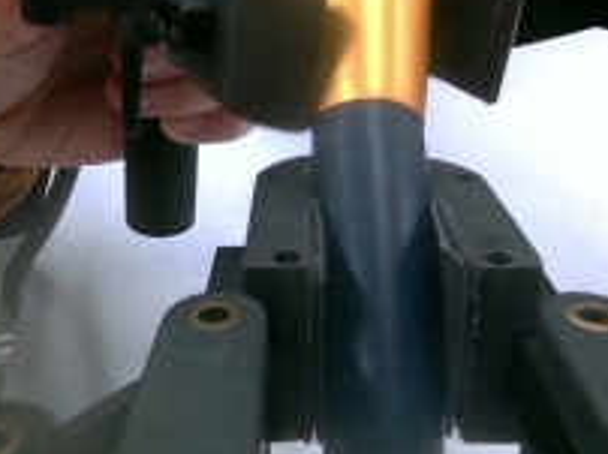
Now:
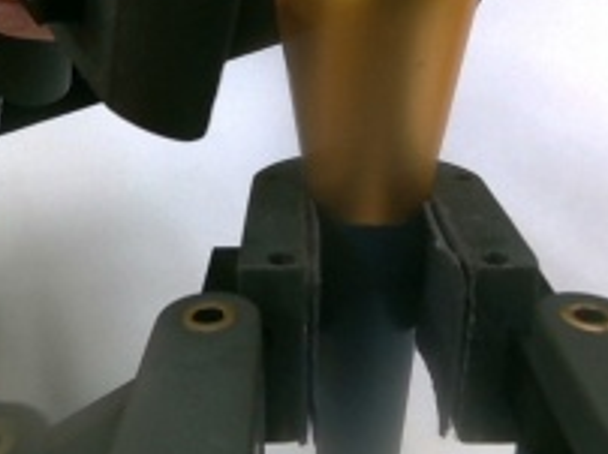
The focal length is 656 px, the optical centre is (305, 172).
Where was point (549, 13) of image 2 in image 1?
[584, 83]
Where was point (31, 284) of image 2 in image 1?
[89, 258]
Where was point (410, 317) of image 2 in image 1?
on the gripper
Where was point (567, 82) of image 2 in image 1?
[589, 143]
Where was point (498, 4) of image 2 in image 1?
[538, 70]
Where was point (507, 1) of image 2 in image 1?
[547, 69]
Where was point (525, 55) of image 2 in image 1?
[555, 116]
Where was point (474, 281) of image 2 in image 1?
on the gripper
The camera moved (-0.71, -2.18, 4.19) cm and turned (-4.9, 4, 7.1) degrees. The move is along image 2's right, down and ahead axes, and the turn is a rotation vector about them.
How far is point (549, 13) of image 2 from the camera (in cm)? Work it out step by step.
In image 1: (584, 83)
Lens distortion: small
Corrected for the turn = (584, 83) rotated by (4.9, -4, -7.1) degrees = (519, -3)
Disparity in x = 519 - 549 = -30 px
Pixels from centre = 519 - 305 = 214 px
Depth = (focal length × move right - pixels from centre × move ahead) / disparity = (656 × (-0.71) - 214 × 4.19) / (-30) = (-465.76 - 896.66) / (-30) = -1362.42 / (-30) = 45.4 cm
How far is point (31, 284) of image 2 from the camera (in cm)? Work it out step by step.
In image 1: (89, 258)
Lens distortion: small
Corrected for the turn = (89, 258) rotated by (4.9, -4, -7.1) degrees = (49, 232)
Disparity in y = 232 - 284 = -52 px
Pixels from centre = 232 - 172 = 60 px
Depth = (focal length × move down - pixels from centre × move ahead) / disparity = (656 × (-2.18) - 60 × 4.19) / (-52) = (-1430.08 - 251.4) / (-52) = -1681.48 / (-52) = 32.3 cm
